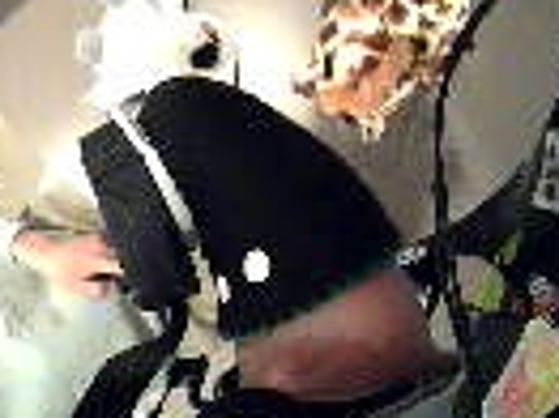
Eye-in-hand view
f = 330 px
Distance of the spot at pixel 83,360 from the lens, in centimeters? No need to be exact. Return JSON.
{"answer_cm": 42}
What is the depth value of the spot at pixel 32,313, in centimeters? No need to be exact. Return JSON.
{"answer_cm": 40}
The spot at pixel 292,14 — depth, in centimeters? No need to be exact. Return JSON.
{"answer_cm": 29}
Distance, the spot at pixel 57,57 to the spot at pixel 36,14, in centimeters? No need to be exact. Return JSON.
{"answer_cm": 7}
